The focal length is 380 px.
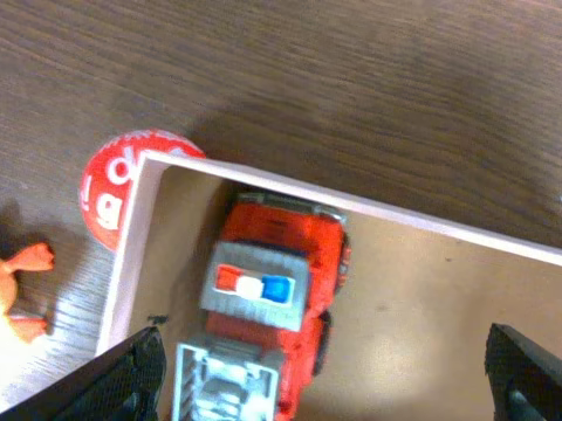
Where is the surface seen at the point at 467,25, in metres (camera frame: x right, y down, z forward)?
(0.098, -0.097, 0.189)

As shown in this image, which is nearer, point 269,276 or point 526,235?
point 269,276

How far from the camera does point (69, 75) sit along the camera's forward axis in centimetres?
24.1

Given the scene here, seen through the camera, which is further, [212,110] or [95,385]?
[212,110]

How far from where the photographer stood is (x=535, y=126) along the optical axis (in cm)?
18.4

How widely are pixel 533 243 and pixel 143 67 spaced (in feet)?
0.79

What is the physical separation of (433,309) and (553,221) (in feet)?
0.25

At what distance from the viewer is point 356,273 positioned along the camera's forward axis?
0.21 metres

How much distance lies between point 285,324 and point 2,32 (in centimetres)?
25.3

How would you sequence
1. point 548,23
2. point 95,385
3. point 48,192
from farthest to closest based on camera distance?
point 48,192
point 548,23
point 95,385

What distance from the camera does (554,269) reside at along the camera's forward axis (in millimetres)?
186

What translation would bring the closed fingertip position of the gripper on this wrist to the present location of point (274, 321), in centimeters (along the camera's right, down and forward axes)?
(-1.1, 0.8, 5.2)

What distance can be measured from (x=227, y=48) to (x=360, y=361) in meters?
0.19

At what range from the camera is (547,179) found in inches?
7.25

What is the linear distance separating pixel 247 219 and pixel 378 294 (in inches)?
3.71

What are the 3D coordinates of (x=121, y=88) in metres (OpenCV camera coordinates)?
(-0.094, -0.073, 0.234)

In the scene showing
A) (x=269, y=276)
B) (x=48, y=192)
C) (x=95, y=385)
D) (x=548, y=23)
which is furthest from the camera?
(x=48, y=192)

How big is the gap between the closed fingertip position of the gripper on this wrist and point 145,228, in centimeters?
7.0

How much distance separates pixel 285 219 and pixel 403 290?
8.9 centimetres

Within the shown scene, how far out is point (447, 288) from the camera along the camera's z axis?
19.8 cm

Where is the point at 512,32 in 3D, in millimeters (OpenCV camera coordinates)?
(119, -92, 184)

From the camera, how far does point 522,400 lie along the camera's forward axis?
7.6 centimetres

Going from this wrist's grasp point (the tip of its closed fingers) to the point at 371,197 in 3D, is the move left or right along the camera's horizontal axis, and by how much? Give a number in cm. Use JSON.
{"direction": "right", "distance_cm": 4.2}

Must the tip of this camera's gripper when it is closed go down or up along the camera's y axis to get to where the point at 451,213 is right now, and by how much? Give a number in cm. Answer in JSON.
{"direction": "up", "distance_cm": 3.3}

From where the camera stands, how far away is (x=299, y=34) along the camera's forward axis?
20.9cm

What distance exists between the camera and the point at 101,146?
239 millimetres

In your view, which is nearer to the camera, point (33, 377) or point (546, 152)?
point (546, 152)
